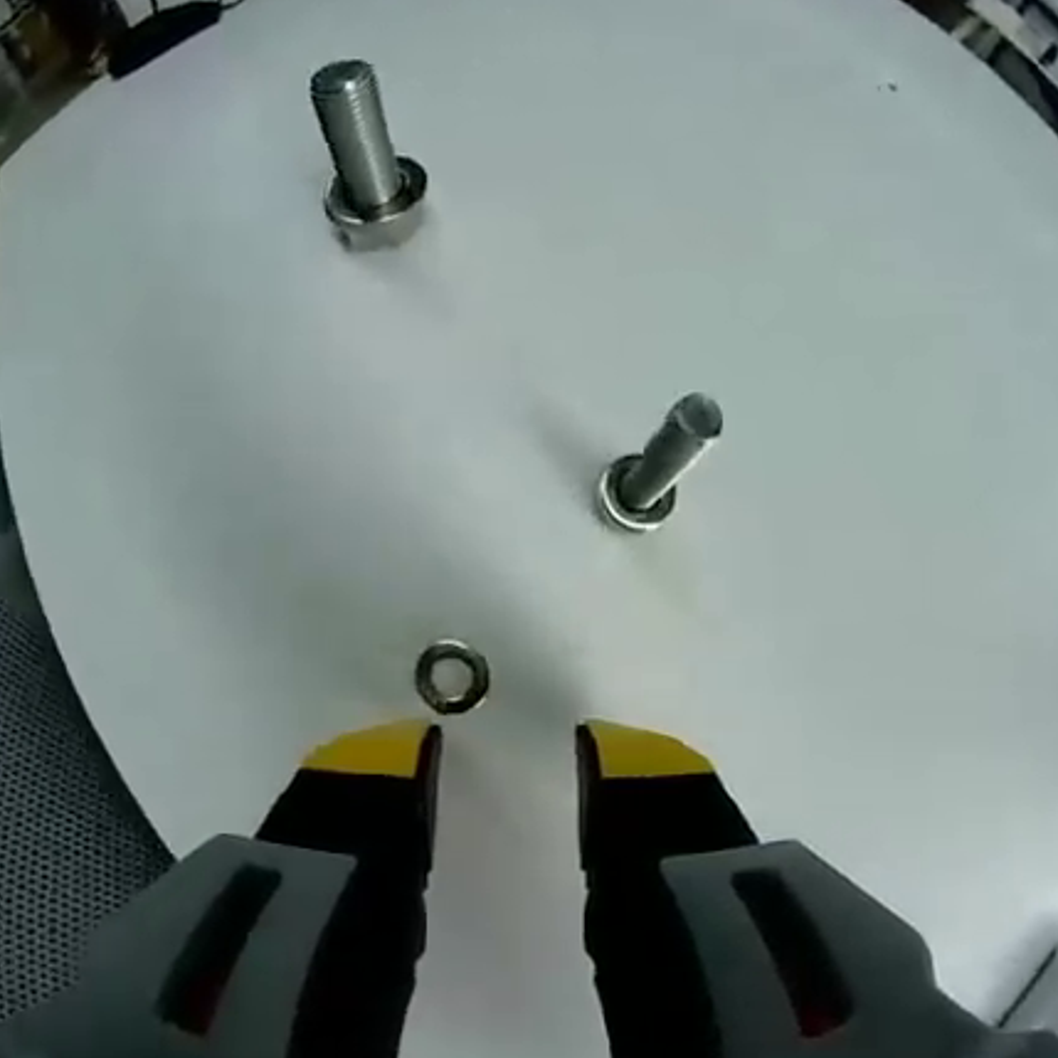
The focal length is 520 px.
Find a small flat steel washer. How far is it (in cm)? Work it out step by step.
Pixel: (447, 679)
Edges: (415, 676), (489, 676)
Apparent size = 489 - 415 = 74 px
True size ≈ 2.0 cm
Depth = focal length · true size / apparent size = 520 · 2.0 / 74 = 14.1 cm
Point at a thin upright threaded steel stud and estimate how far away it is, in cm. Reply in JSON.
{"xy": [659, 464], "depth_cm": 10.8}
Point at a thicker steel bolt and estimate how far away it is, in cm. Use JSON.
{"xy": [361, 149], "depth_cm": 13.0}
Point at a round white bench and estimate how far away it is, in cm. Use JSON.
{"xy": [844, 205], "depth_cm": 17.4}
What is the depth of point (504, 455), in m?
0.149
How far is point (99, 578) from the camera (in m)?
0.145
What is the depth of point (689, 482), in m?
0.145
